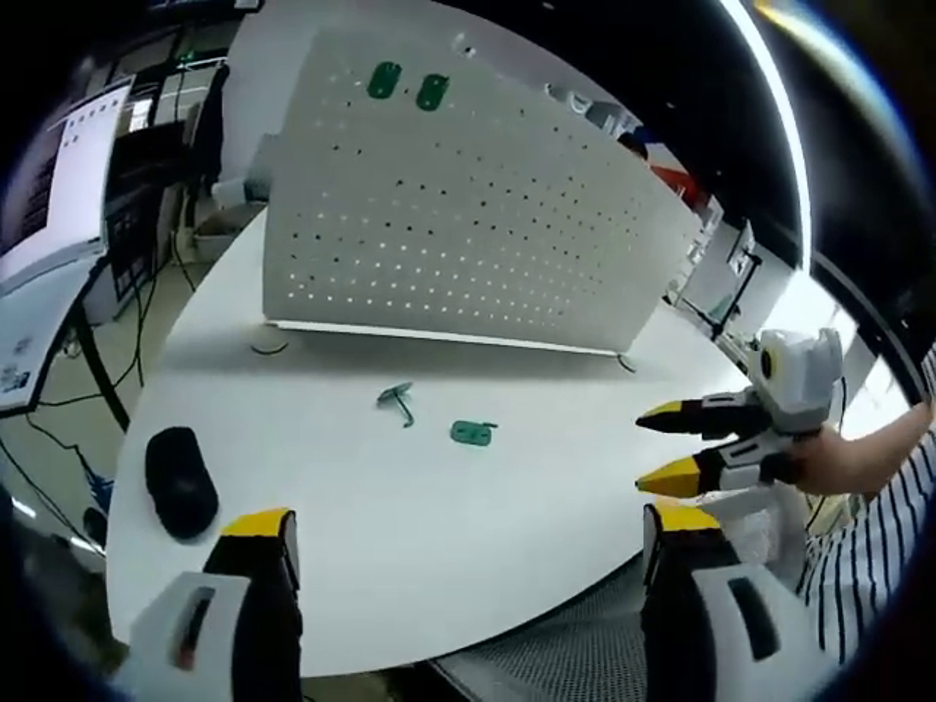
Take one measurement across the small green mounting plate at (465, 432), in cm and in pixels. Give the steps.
Real size: about 4.5 cm
Edges: (450, 430), (491, 435)
Size in the image = sqrt((491 - 450)^2 + (435 - 430)^2) = 41 px
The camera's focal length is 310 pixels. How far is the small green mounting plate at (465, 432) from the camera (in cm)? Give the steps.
Distance = focal length * real size / size in the image = 310 * 4.5 / 41 = 34.0 cm
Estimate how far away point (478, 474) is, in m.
0.295
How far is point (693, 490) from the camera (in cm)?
15.8
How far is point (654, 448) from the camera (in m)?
0.433
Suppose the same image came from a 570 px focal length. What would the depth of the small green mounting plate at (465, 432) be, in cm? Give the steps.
Distance = focal length * real size / size in the image = 570 * 4.5 / 41 = 62.6 cm
